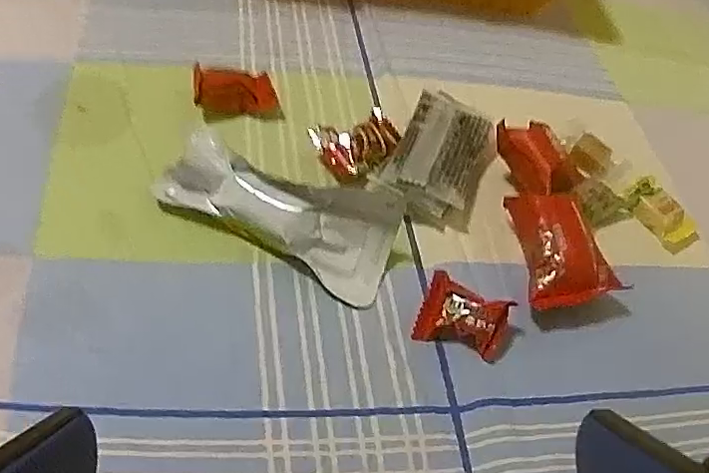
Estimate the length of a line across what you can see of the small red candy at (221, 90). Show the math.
True size ~ 4.5 cm
Edges: (193, 90), (274, 90)
Size in pixels = 274 - 193 = 81 px
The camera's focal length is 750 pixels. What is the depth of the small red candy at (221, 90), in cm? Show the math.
Depth = focal length * true size / size in pixels = 750 * 4.5 / 81 = 41.7 cm
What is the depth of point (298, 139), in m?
0.40
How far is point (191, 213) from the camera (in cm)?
34.5
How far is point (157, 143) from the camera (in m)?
0.37
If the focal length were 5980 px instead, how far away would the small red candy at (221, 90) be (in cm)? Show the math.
Depth = focal length * true size / size in pixels = 5980 * 4.5 / 81 = 332.2 cm
